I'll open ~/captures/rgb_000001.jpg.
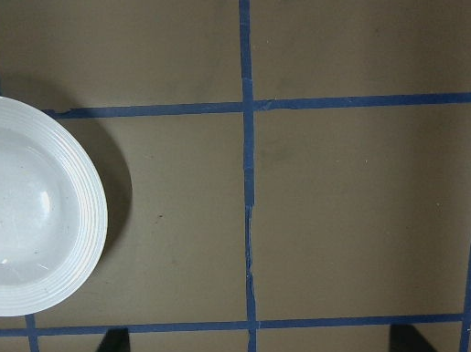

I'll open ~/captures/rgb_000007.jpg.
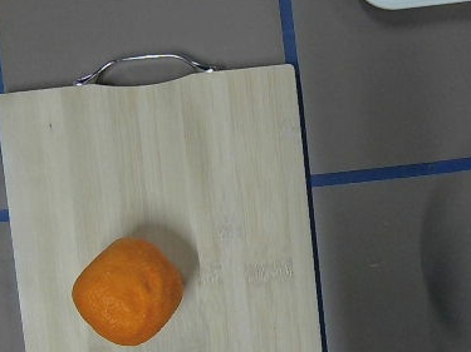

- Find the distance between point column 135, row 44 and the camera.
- 0.47 metres, roughly.
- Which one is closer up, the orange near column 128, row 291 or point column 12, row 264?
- Should be the orange near column 128, row 291.
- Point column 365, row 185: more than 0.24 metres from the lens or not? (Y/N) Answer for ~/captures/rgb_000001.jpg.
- Y
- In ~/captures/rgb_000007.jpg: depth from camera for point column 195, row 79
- Point column 195, row 79 sits about 0.46 metres away.
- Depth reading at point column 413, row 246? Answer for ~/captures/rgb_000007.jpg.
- I'd estimate 0.46 metres.
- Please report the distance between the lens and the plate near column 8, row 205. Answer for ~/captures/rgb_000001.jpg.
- About 0.43 metres.
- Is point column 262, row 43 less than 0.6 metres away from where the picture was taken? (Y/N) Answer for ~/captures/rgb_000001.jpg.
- Y
